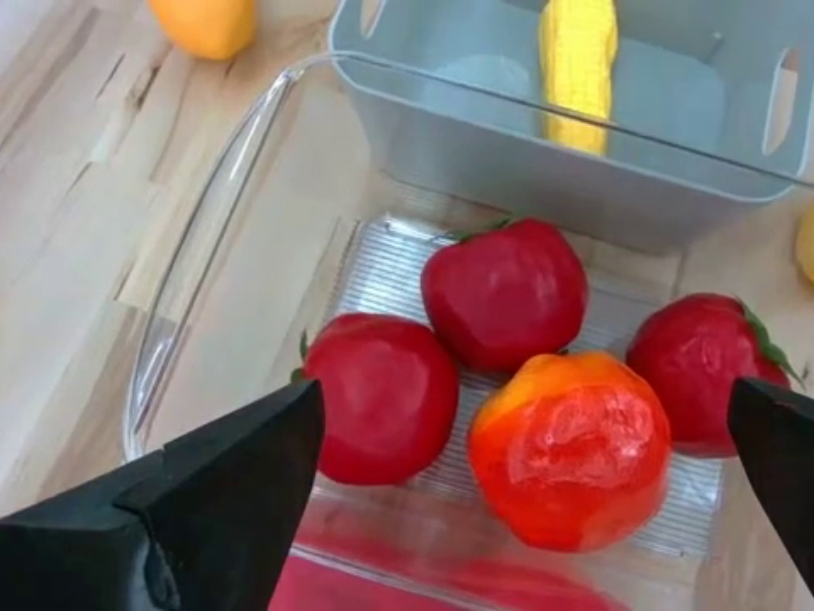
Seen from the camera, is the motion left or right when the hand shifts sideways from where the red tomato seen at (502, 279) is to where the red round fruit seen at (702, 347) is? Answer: Right
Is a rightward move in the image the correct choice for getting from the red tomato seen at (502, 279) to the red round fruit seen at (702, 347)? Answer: Yes
